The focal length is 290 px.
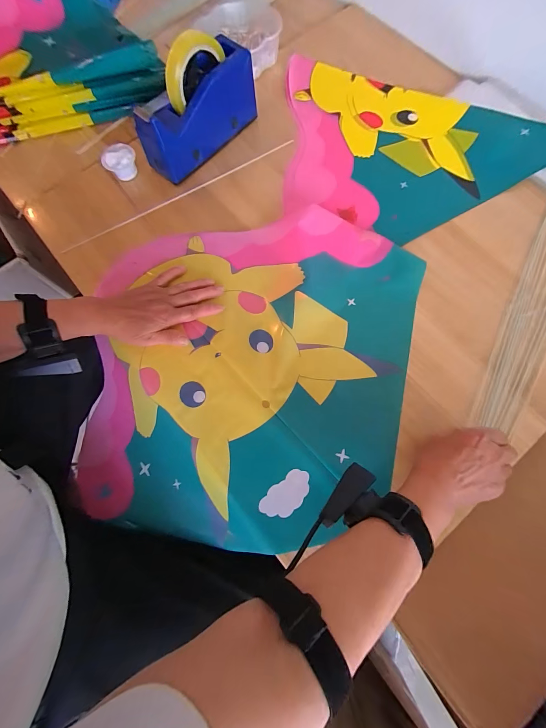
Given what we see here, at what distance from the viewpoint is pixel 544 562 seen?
364 mm

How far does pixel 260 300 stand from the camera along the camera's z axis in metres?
0.433

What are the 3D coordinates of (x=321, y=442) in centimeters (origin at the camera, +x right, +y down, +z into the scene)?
(6.4, 10.2, 38.0)

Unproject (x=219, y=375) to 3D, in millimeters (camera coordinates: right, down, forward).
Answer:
(-74, 16, 405)

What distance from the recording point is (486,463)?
0.308m

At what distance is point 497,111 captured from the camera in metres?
0.496

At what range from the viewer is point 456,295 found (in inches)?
17.03

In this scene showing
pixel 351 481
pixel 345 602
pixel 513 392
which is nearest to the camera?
pixel 345 602

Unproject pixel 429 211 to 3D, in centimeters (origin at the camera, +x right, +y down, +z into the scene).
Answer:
(25.1, -24.5, 46.8)

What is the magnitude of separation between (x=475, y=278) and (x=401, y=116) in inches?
13.11

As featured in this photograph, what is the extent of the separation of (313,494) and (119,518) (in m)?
0.297

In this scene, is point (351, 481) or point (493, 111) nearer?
point (351, 481)

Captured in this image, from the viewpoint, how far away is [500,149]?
1.619 ft

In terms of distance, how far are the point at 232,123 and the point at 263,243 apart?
228mm

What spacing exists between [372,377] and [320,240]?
21.7 centimetres

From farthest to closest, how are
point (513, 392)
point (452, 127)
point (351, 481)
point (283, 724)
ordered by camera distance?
1. point (452, 127)
2. point (513, 392)
3. point (351, 481)
4. point (283, 724)

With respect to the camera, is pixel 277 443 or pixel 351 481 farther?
pixel 277 443

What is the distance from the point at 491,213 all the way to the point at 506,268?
0.331ft

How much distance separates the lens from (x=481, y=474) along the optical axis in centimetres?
30.7

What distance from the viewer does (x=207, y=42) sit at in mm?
408

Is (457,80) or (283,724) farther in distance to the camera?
(457,80)

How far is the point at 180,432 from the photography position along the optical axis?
395mm

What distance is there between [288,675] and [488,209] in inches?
24.38
